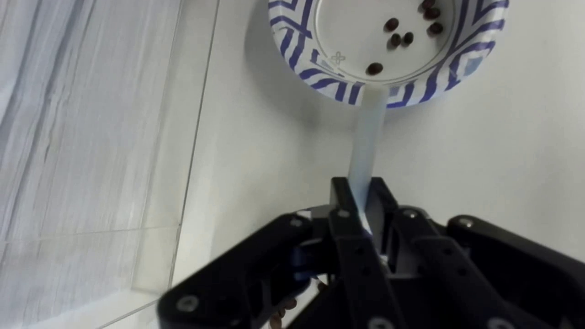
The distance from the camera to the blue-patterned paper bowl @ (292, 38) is 23.2 centimetres.
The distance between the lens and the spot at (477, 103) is 23.4 centimetres.
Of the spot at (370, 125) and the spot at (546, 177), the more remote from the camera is the spot at (546, 177).
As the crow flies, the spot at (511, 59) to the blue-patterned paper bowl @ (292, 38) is 15.3 centimetres.
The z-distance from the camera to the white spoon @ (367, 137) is 16.4 centimetres.
